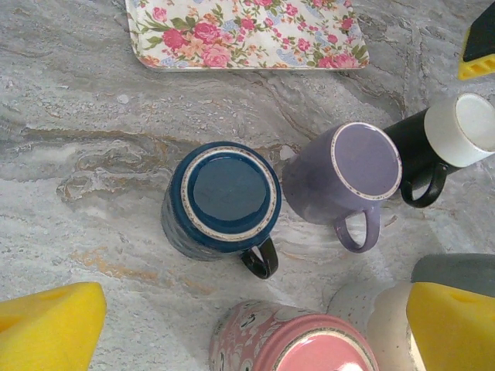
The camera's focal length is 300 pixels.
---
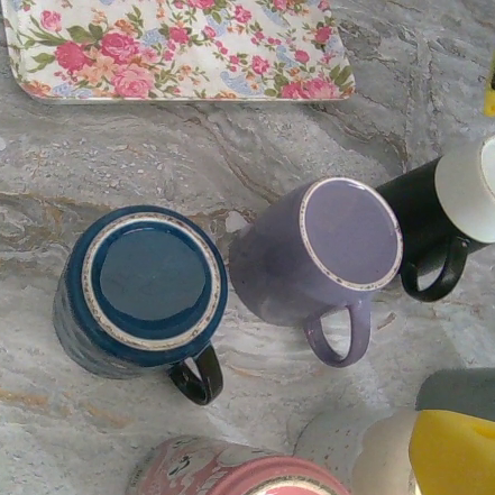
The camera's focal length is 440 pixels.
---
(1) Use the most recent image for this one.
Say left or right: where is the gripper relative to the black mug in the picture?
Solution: left
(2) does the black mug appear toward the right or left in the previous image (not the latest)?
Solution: right
